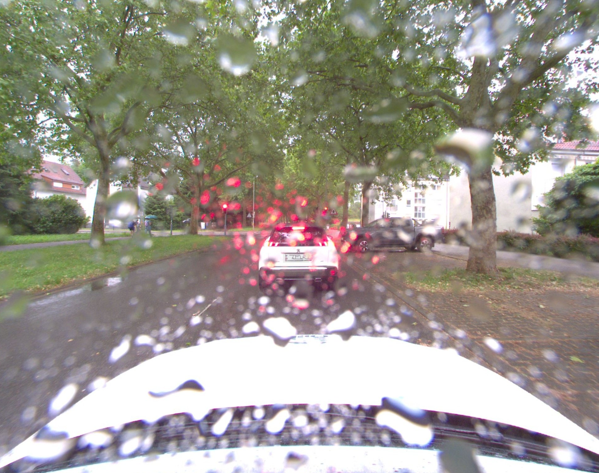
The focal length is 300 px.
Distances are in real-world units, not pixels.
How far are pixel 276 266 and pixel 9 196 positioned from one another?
3118 cm

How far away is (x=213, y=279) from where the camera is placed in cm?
799

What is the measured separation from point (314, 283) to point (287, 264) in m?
0.69

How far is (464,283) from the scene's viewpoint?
694 cm

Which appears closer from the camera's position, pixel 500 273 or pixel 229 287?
pixel 229 287

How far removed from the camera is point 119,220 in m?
50.4

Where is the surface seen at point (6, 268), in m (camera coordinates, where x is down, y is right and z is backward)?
(0.86, -8.06, -8.30)

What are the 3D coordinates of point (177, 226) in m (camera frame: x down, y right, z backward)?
(-1.87, -22.56, -55.30)

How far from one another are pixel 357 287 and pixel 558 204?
14.7 m

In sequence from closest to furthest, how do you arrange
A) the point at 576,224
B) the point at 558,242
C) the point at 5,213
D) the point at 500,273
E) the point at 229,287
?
the point at 229,287, the point at 500,273, the point at 558,242, the point at 576,224, the point at 5,213

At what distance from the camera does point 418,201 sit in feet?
179

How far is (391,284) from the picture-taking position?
7.21m

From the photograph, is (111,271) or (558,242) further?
(558,242)

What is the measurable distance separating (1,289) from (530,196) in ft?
93.0

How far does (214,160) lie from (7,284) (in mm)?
25999

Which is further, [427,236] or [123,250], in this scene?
[427,236]

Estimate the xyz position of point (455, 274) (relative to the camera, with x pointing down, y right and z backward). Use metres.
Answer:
(0.95, 4.00, -7.74)

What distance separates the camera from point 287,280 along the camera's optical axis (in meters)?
6.28

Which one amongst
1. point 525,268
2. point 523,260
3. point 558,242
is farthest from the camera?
point 558,242

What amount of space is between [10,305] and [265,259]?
4825mm

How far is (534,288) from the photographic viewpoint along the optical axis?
657 cm

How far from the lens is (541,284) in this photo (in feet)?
22.2

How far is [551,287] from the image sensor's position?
6.58 m
